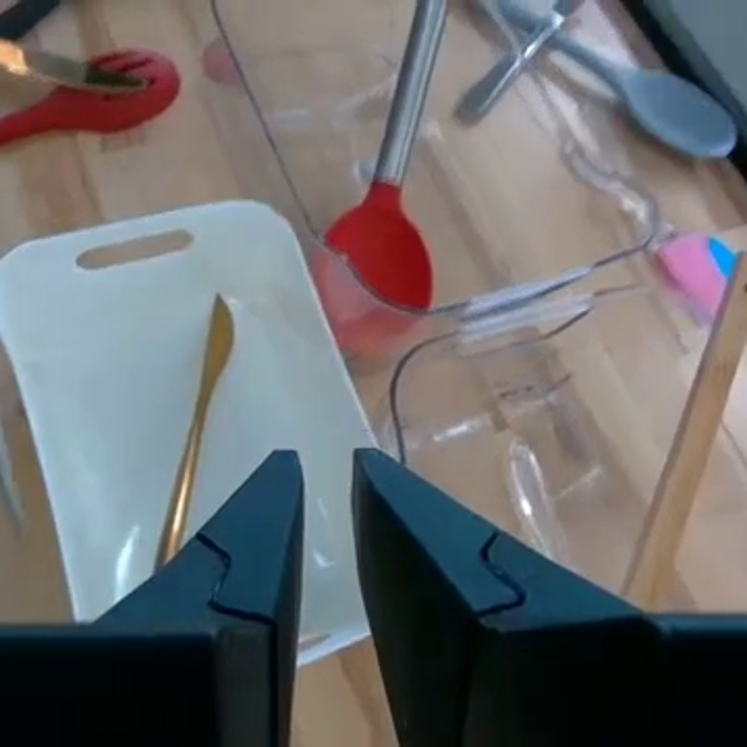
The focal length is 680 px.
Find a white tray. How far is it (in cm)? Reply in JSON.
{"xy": [100, 328], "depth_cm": 36.0}
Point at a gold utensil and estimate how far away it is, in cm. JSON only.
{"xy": [220, 320], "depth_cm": 37.4}
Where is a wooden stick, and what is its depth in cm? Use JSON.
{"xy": [704, 407], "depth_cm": 30.1}
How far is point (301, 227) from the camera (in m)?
0.412
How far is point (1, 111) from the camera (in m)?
0.404
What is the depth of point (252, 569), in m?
0.068
